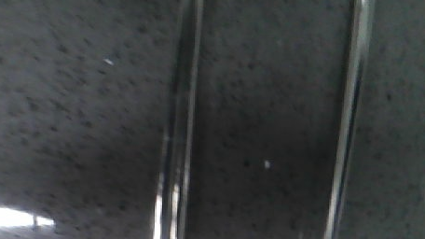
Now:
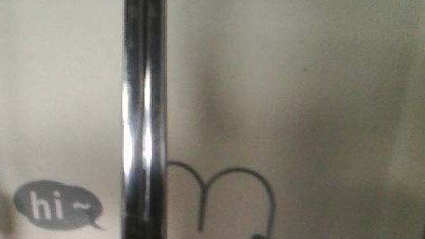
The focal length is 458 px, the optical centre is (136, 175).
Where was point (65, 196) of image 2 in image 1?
out of view
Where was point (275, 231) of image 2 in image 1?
out of view
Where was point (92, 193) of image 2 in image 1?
out of view
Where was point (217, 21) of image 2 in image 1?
out of view
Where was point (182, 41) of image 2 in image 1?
out of view
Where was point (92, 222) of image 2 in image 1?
out of view
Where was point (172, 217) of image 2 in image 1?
out of view
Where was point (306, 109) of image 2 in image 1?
out of view
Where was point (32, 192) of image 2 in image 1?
out of view
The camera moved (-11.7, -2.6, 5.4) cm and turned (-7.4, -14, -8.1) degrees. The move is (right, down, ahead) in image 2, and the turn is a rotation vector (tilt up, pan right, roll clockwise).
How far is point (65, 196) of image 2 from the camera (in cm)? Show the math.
In image 1: out of view, so can't triangulate
Estimated depth ≈ 16.1 cm
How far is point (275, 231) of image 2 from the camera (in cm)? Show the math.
In image 1: out of view, so can't triangulate
Estimated depth ≈ 15.1 cm
